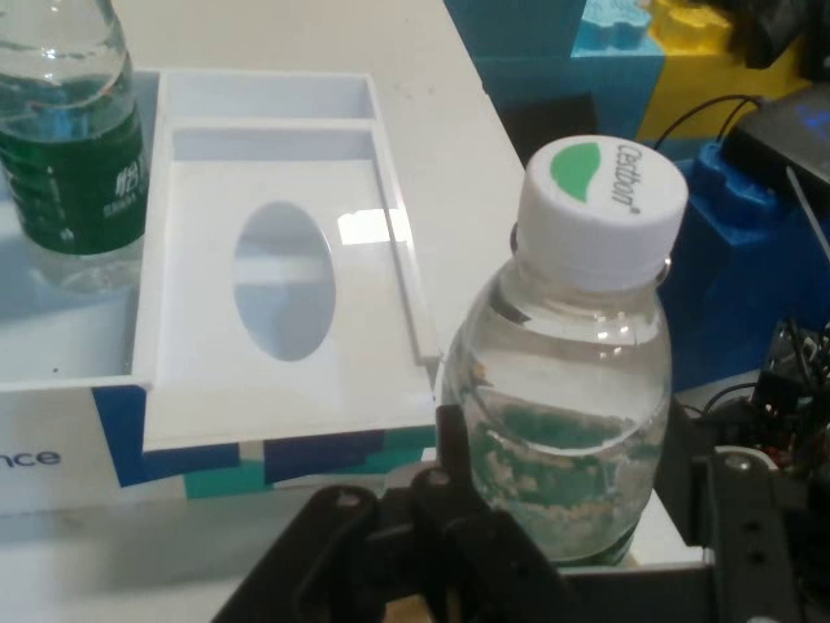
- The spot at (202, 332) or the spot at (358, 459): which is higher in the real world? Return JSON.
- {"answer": "spot at (202, 332)"}
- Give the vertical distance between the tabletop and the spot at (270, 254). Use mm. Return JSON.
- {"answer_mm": 69}
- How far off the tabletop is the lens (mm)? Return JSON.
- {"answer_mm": 299}
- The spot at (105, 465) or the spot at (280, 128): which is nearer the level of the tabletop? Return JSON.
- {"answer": "spot at (105, 465)"}
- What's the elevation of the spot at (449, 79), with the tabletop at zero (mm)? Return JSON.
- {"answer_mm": 0}
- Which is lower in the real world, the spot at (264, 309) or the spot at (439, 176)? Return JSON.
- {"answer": "spot at (439, 176)"}
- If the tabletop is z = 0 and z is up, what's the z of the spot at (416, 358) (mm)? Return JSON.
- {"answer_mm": 73}
